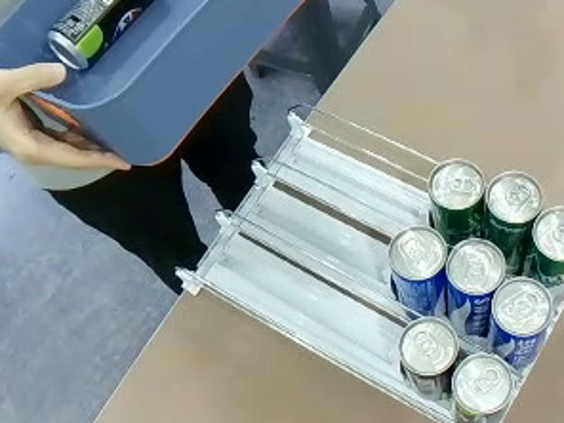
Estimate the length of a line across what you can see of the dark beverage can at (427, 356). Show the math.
True size ≈ 4.9 cm
Opposite edges: (398, 349), (453, 363)
Size in the image = sqrt((453 - 398)^2 + (363 - 349)^2) = 57 px
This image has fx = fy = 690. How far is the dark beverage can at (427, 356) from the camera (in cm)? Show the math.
Distance from the camera = focal length * true size / size in the image = 690 * 4.9 / 57 = 59.3 cm
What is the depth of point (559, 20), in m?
0.825
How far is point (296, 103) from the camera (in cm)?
193.8
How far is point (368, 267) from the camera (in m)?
0.738
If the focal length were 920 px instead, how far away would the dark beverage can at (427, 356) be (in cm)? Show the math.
Distance from the camera = focal length * true size / size in the image = 920 * 4.9 / 57 = 79.1 cm
